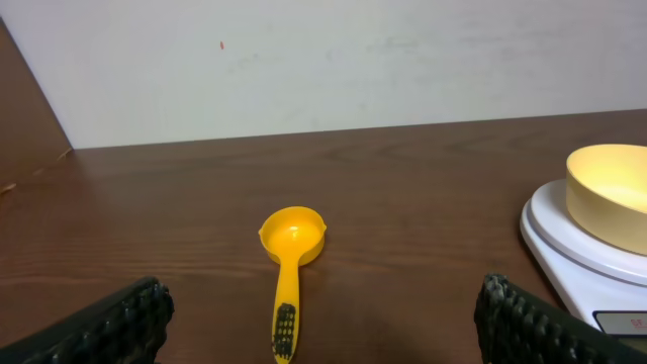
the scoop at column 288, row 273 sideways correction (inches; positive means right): -1.4
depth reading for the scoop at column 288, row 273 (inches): 11.8
